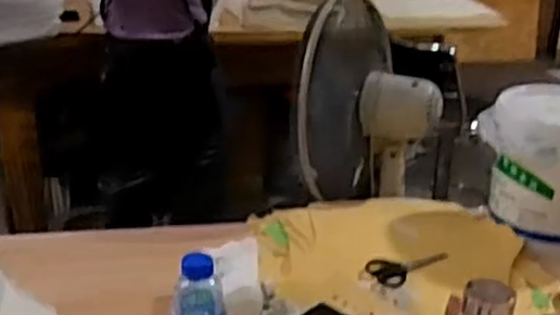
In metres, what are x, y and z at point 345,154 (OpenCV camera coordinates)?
(0.128, -0.005, 1.489)

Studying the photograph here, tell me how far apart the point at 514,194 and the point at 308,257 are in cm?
38.1

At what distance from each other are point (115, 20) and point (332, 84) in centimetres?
94.4

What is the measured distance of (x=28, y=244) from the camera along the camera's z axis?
116.3 cm

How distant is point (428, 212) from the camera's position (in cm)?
134.5

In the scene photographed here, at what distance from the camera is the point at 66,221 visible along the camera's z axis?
9.031ft

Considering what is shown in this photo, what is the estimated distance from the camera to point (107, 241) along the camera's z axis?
120.7 centimetres

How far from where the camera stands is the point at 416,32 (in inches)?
100.98

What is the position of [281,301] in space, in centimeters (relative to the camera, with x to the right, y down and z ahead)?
(0.3, 21.6, 113.7)

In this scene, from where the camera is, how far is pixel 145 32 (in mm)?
2178

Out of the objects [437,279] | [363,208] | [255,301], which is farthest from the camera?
[363,208]

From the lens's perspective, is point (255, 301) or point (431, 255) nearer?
point (255, 301)

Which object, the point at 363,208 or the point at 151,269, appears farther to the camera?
the point at 363,208

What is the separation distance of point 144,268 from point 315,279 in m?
0.269

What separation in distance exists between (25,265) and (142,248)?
0.178 metres

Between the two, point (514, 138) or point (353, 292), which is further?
point (514, 138)

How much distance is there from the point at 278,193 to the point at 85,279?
1.787 metres

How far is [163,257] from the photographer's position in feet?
4.008

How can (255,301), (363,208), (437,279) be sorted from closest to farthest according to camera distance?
(255,301), (437,279), (363,208)

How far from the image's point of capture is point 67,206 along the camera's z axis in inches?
107.43

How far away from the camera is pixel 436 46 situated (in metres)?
2.504

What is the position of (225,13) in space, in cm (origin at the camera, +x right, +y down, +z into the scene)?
(-18.4, -48.4, 264.2)

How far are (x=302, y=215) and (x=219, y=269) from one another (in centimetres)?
29.9
